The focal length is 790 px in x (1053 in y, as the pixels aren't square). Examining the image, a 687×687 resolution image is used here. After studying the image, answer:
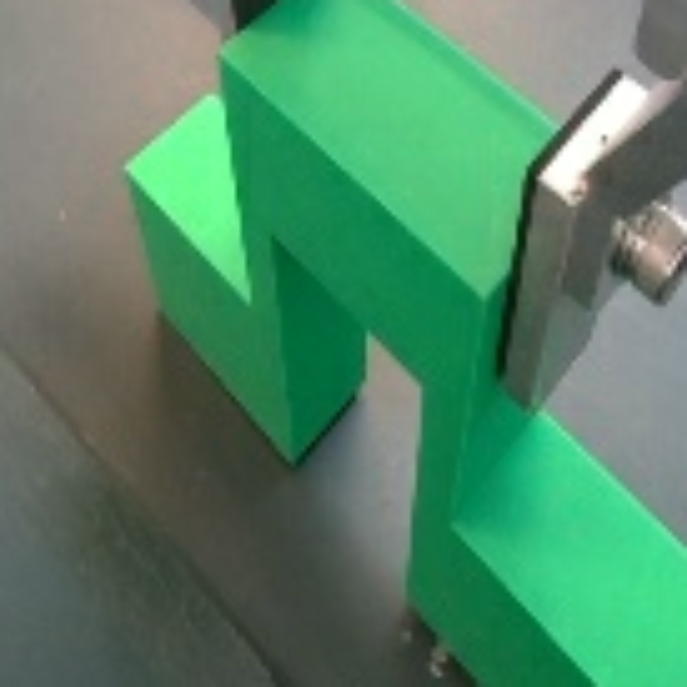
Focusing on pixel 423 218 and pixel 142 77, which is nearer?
pixel 423 218

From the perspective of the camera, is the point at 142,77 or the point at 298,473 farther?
the point at 142,77

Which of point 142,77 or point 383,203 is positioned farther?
point 142,77

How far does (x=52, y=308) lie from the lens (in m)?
0.241

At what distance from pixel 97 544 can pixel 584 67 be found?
0.213m

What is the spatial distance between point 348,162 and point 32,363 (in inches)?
5.59

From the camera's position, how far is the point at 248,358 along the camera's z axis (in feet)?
0.674

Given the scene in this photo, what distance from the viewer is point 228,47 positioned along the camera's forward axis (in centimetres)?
14.4

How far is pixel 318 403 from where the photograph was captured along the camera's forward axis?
213 mm

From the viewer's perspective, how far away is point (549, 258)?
111 millimetres

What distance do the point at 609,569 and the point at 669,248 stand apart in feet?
0.212

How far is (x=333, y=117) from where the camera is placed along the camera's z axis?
134 millimetres

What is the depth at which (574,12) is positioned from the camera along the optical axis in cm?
30.5

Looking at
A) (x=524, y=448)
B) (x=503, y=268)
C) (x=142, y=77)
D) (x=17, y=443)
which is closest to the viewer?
(x=503, y=268)

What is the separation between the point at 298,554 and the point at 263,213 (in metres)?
0.080

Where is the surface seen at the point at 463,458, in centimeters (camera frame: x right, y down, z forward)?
(2.3, 1.6, 14.7)

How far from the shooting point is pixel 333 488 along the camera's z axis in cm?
21.8

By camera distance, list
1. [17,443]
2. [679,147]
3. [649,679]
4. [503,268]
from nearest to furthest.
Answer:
[679,147] → [503,268] → [649,679] → [17,443]

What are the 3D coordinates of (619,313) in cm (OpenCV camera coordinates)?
(8.7, -0.7, 24.5)

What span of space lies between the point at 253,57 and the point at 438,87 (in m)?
0.034

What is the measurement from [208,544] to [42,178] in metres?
0.117

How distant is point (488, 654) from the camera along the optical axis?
17.6 centimetres

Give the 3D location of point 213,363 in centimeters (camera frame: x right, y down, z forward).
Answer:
(-3.8, 0.5, 22.8)
